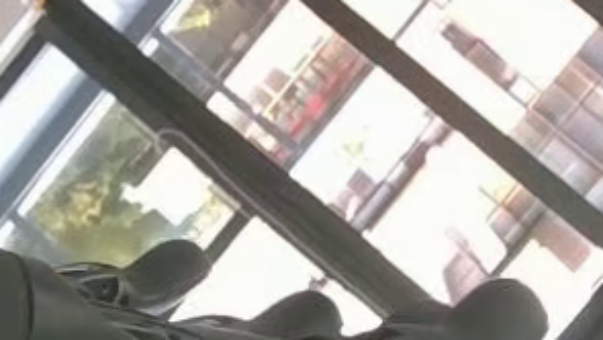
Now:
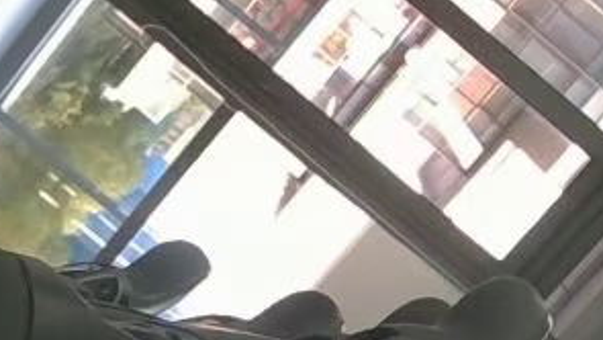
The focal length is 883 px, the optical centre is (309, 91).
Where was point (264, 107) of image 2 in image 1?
[280, 212]
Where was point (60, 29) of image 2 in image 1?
[80, 131]
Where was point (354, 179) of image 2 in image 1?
[372, 284]
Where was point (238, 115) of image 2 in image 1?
[254, 220]
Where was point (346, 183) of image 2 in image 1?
[363, 288]
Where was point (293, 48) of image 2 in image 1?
[312, 149]
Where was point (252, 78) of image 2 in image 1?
[268, 183]
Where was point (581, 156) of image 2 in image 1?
out of view
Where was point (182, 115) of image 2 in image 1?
[202, 216]
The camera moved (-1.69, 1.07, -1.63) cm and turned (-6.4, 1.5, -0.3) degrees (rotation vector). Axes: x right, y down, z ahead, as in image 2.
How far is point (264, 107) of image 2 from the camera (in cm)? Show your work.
Match in image 1: (280, 212)
Lens distortion: small
Corrected for the turn = (280, 212) rotated by (6.4, -1.5, 0.3) degrees = (257, 112)
Shift in x = 257 − 264 = -7 px, too small to triangulate
Estimated depth ≈ 289.6 cm
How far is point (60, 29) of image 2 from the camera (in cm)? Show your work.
Match in image 1: (80, 131)
Lens distortion: small
Corrected for the turn = (80, 131) rotated by (6.4, -1.5, 0.3) degrees = (55, 31)
Shift in x = 55 − 60 = -5 px, too small to triangulate
Estimated depth ≈ 302.7 cm
